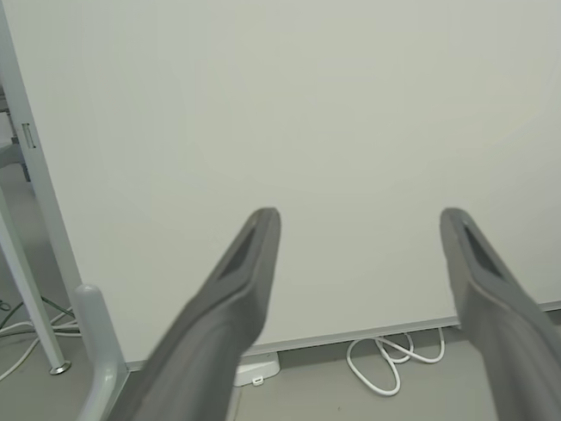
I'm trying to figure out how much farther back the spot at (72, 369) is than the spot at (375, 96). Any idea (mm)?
351 mm.
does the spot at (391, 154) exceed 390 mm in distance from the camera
Yes.
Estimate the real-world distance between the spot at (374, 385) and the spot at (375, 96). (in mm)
518 mm.
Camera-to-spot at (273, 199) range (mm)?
697 mm.
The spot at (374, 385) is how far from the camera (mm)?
766 mm.
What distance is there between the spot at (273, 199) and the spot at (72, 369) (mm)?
604 mm.
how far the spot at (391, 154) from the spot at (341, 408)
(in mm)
450 mm.
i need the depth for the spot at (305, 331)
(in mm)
798 mm.
